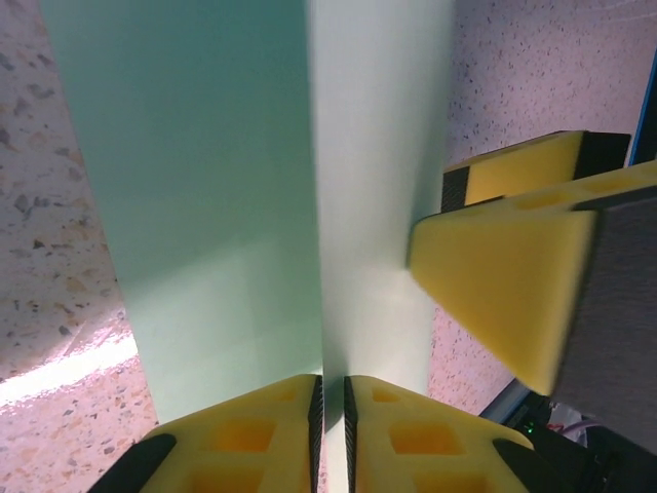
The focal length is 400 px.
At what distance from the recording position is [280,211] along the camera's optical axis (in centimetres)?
13.6

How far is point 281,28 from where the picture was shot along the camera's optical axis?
4.70 inches

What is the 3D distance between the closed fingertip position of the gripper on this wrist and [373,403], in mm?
22

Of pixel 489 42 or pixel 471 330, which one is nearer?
pixel 471 330

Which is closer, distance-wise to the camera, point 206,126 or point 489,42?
point 206,126

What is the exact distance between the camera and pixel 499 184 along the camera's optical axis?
0.15 m

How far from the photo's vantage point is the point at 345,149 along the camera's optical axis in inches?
3.64

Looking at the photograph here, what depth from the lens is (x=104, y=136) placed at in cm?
9.5

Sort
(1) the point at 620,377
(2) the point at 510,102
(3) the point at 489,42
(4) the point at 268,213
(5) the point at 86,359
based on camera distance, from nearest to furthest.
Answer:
(1) the point at 620,377 → (5) the point at 86,359 → (4) the point at 268,213 → (3) the point at 489,42 → (2) the point at 510,102

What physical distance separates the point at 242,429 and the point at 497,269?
0.185 feet

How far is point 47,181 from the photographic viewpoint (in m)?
0.09

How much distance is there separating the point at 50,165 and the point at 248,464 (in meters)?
0.08

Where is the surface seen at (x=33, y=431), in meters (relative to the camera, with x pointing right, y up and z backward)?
(-0.074, -0.047, -0.099)

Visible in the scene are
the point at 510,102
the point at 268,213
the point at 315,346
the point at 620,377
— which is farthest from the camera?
the point at 510,102

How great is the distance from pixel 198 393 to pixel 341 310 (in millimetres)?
70

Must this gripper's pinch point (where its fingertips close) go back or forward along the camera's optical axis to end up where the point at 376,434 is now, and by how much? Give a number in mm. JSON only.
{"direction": "back", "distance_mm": 31}

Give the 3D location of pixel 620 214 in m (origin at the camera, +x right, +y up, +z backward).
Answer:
(0.046, 0.005, -0.062)

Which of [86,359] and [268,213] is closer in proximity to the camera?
[86,359]

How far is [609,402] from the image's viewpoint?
71mm

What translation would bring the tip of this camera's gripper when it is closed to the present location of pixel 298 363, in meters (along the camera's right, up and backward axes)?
(-0.013, -0.013, -0.067)

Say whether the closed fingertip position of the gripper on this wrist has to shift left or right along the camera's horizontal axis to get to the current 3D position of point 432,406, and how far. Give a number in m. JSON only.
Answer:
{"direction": "right", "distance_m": 0.018}

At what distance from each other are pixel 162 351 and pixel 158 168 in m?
0.05

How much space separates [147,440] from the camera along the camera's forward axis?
60 millimetres

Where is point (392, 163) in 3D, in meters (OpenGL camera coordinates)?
(0.016, 0.020, -0.097)

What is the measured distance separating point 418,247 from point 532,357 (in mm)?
35

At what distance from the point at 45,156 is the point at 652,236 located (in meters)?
0.12

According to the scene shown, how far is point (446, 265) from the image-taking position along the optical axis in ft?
0.30
